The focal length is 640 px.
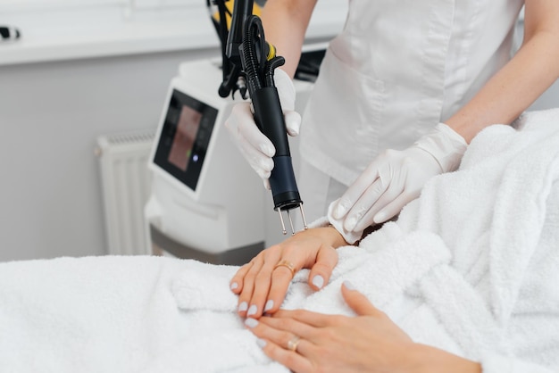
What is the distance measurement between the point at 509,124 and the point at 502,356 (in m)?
0.55

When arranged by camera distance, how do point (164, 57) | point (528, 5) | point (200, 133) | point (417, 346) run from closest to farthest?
point (417, 346)
point (528, 5)
point (200, 133)
point (164, 57)

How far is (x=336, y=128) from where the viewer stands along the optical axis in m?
1.37

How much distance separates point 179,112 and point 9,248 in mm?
806

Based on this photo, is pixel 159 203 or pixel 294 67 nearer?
pixel 294 67

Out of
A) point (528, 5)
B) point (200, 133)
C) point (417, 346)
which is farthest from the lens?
point (200, 133)

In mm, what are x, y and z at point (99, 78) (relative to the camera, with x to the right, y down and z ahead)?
(-552, -330, 1962)

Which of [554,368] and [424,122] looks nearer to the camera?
[554,368]

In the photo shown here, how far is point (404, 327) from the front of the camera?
765 millimetres

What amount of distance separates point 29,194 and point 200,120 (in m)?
0.75

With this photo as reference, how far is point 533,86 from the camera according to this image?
111cm

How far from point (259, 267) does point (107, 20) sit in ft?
4.62

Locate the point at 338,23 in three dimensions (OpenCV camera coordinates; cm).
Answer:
(19, -53, 210)

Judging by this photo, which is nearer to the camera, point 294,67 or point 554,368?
point 554,368

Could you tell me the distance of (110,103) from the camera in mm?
2004

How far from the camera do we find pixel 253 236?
1607 millimetres

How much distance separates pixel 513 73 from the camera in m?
1.10

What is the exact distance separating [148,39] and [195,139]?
50 centimetres

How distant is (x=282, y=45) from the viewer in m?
1.29

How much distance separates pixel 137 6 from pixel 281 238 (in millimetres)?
946

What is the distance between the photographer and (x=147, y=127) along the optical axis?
2074mm

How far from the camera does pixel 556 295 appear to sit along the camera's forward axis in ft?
2.45

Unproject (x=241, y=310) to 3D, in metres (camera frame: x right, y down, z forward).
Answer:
(-0.05, 0.16, 0.82)
